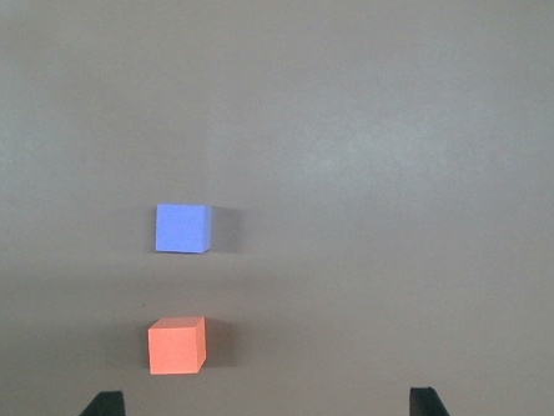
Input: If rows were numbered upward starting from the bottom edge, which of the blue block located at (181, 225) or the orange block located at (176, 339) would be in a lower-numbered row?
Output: the orange block
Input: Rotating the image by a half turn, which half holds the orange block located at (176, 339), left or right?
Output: right
